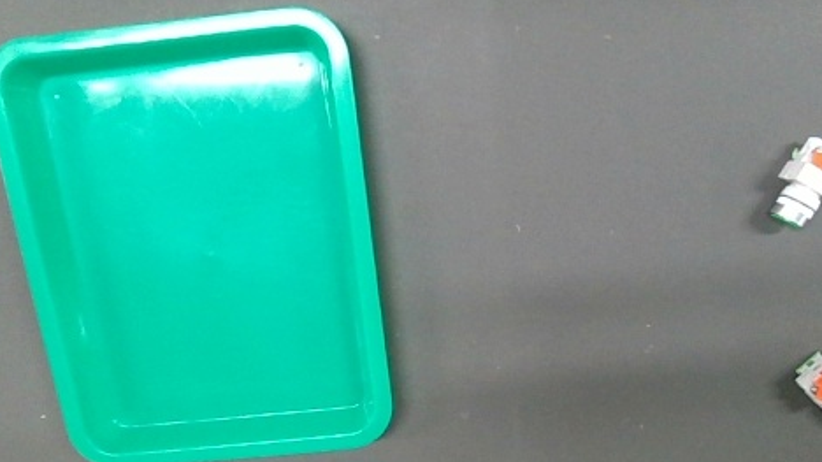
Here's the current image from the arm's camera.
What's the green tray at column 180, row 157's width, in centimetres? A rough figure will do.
26
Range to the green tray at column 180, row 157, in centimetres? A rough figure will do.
52
